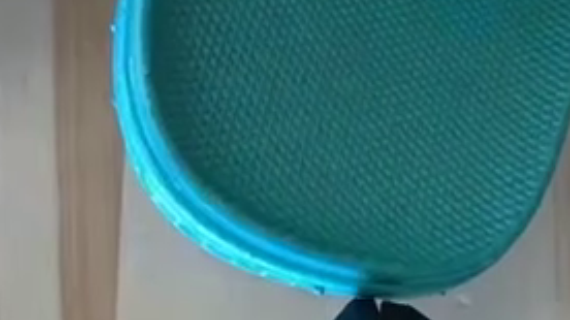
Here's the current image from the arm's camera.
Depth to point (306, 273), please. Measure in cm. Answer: 11.0 centimetres
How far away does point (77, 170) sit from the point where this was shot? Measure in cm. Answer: 11.8 centimetres
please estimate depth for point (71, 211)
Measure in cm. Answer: 11.7 centimetres
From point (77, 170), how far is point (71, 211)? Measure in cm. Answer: 0.7 centimetres
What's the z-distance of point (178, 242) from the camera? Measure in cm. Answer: 12.0 centimetres
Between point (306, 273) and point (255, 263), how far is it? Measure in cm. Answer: 0.9 centimetres
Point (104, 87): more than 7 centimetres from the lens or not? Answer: Yes
